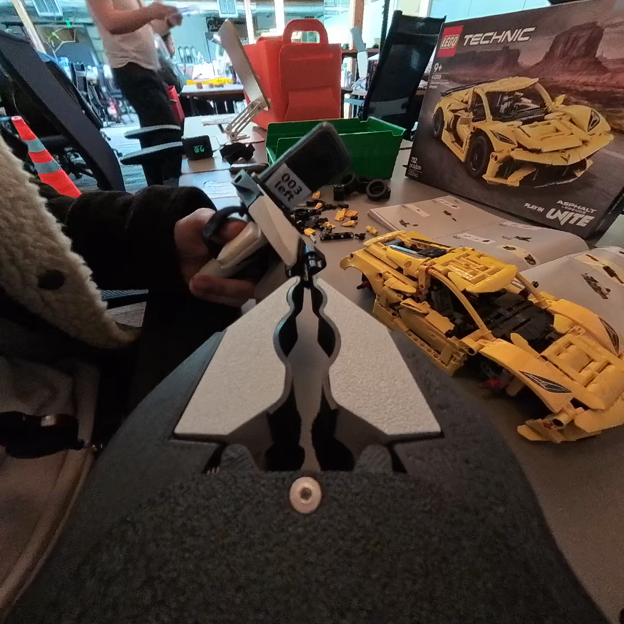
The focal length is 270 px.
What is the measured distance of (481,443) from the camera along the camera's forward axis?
0.205ft

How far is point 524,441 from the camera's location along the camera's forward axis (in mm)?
199

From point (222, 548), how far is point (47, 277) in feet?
0.682

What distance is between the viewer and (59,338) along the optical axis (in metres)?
0.201

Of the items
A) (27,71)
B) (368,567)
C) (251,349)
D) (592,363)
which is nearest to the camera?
(368,567)

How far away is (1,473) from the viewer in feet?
0.549

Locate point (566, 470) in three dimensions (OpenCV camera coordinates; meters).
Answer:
(0.171, 0.107, 0.185)

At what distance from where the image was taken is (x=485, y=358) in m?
0.227

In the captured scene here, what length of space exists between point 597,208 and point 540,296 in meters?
0.285

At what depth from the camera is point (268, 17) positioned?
4.501 metres

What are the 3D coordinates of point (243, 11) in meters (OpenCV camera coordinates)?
(-1.137, -4.967, 4.409)

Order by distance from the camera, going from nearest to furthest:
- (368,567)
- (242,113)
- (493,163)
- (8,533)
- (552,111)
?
(368,567) < (8,533) < (552,111) < (493,163) < (242,113)

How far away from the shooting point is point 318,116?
1.035 metres

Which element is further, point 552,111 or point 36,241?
point 552,111

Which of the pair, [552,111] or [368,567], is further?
[552,111]

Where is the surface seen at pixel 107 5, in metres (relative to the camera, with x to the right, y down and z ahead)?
(-1.083, -1.615, 1.401)

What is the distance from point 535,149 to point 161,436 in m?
0.607

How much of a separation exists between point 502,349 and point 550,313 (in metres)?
0.084

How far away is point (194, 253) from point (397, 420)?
239 millimetres

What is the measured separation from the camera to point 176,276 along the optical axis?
0.279 m

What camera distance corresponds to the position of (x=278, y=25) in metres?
4.463

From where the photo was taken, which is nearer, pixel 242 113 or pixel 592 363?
pixel 592 363

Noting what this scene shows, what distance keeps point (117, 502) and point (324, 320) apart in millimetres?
74
